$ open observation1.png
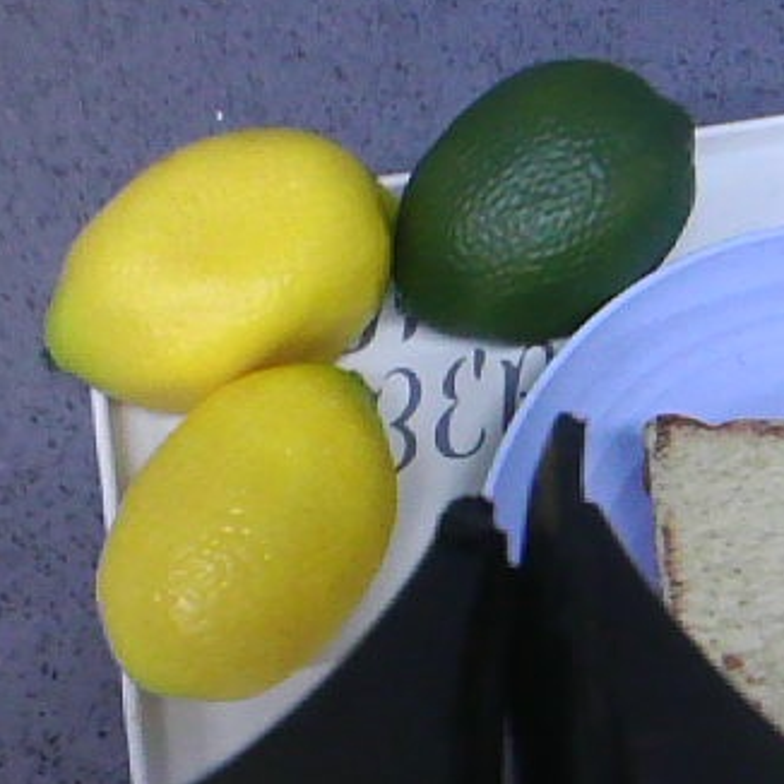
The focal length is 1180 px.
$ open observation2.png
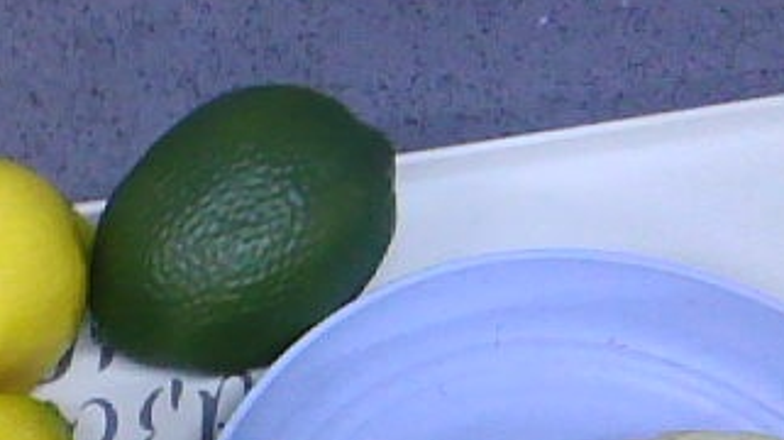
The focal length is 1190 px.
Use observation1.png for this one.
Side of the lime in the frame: right.
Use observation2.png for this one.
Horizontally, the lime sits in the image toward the left.
